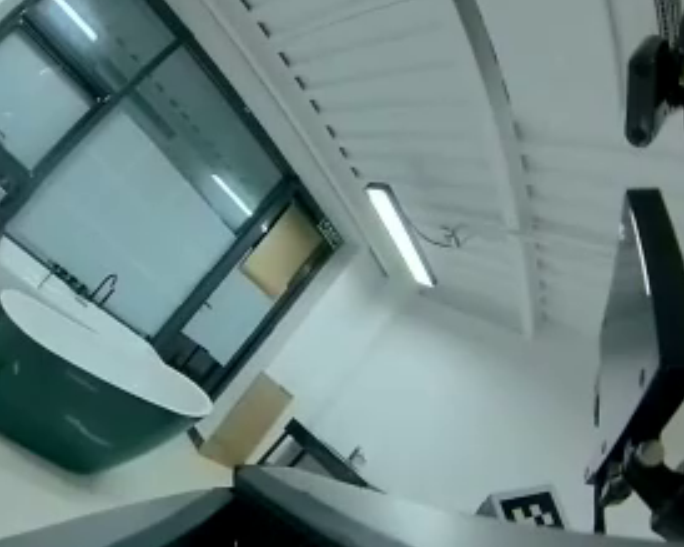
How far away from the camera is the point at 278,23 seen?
2337mm

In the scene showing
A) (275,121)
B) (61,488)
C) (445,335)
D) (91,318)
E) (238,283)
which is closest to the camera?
(61,488)

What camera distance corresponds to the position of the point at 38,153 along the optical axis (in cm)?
190.0

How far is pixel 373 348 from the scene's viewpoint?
388.9 centimetres

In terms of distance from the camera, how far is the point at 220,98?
2811mm

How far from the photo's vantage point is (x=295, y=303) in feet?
12.239

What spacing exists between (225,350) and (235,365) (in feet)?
0.657

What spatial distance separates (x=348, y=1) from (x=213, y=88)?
1331 mm

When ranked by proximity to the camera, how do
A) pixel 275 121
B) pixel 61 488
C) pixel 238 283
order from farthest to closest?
pixel 238 283, pixel 275 121, pixel 61 488

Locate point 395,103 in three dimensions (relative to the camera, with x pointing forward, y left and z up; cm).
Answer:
(247.4, -38.9, 112.1)

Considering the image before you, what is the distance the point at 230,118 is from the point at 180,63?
0.606 m

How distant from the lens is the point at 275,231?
11.381ft

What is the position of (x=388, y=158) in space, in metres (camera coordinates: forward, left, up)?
(2.990, -0.381, 0.898)

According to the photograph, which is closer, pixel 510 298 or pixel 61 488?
pixel 61 488

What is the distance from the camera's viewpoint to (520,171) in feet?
7.268

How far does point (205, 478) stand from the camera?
2.611 meters

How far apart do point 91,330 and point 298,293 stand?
225.4 centimetres

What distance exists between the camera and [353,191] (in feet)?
11.337

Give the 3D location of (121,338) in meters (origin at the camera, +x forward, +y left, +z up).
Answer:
(2.430, 1.611, -0.487)

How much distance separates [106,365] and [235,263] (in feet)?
5.213

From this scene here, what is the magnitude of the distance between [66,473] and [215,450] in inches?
79.97

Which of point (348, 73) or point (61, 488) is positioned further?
point (348, 73)

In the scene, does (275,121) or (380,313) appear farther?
(380,313)
